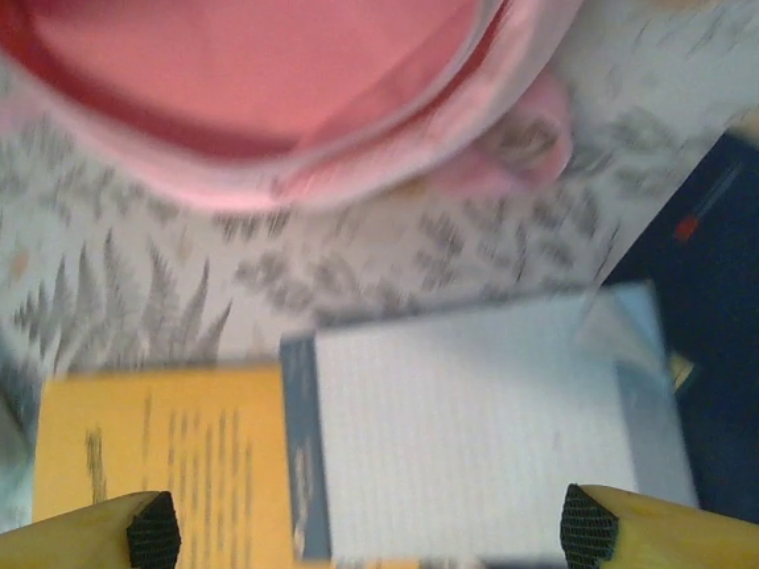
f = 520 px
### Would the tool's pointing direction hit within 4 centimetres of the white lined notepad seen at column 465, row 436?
no

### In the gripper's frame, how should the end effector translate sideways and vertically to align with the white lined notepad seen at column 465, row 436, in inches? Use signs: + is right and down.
1.5, 2.0

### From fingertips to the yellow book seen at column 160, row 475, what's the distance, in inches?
7.4

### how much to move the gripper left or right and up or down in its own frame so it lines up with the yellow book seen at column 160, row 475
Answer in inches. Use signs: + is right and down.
-3.9, 4.0

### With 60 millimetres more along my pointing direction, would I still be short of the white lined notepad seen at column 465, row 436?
yes

